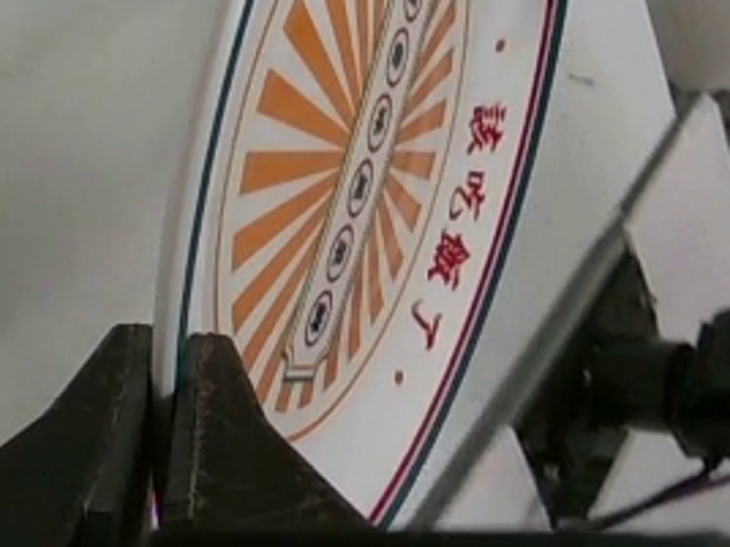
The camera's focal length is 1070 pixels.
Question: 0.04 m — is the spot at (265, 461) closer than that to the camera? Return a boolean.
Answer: false

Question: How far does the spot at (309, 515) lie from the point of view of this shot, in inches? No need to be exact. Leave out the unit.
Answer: 3

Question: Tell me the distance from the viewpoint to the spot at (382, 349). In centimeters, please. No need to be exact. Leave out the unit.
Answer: 23

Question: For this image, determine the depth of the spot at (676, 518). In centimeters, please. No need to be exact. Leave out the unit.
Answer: 88

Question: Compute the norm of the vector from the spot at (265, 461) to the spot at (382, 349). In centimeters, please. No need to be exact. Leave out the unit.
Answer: 14

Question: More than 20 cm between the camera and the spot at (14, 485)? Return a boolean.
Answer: false

